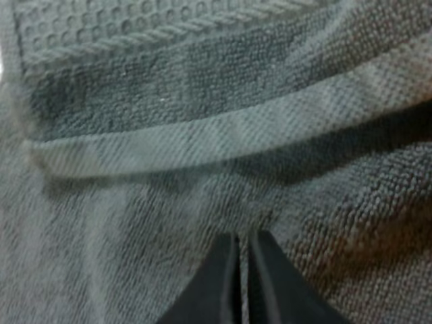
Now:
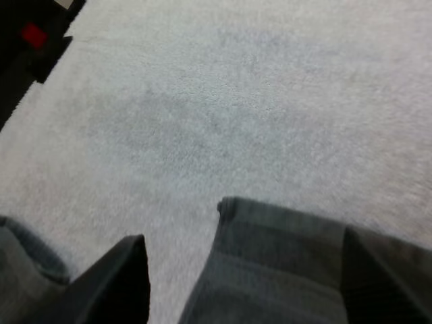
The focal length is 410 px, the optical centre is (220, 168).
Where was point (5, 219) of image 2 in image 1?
out of view
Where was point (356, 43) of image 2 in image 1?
out of view
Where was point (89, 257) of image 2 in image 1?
out of view
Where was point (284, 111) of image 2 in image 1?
out of view
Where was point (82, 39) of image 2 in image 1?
out of view
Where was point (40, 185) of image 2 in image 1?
out of view
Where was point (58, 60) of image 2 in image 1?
out of view
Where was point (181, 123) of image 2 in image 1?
out of view
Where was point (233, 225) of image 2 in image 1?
out of view
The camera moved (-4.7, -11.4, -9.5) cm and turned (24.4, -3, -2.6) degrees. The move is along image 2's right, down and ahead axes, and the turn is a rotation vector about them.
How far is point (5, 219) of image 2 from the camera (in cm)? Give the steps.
Same point in image 1: out of view, so can't triangulate
Estimated depth ≈ 41.5 cm
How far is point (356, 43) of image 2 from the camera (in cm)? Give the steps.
Same point in image 1: out of view, so can't triangulate
Estimated depth ≈ 36.5 cm
